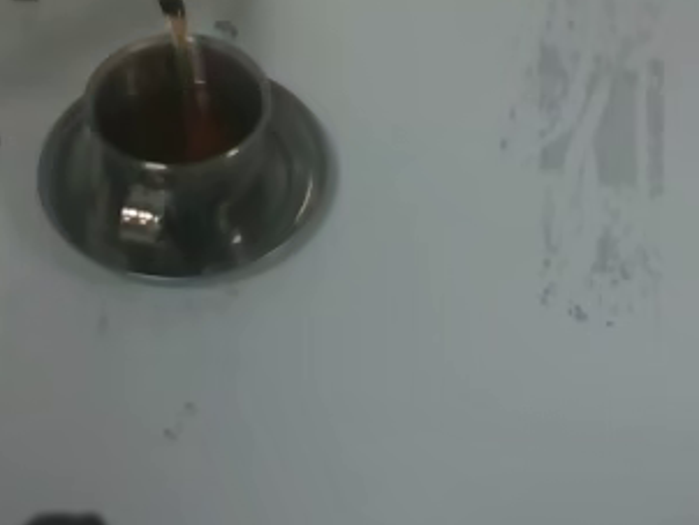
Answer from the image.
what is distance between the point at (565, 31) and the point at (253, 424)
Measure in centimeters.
Just about 20.5 centimeters.
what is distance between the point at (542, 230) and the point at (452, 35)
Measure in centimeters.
Just about 9.6 centimeters.
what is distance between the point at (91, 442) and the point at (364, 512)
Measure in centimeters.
Just about 8.2 centimeters.
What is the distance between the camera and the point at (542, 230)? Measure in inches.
The camera is 18.2 inches from the point at (542, 230).
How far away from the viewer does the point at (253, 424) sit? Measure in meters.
0.412 meters, roughly.
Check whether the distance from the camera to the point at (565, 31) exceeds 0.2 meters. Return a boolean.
true
